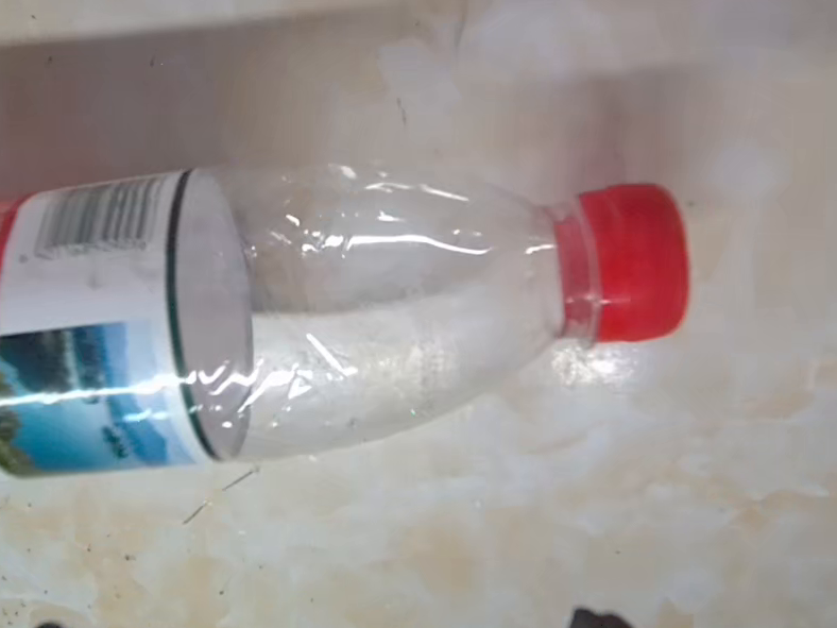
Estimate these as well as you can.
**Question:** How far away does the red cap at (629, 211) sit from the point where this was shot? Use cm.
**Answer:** about 14.5 centimeters

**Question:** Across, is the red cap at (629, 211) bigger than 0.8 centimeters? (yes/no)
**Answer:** yes

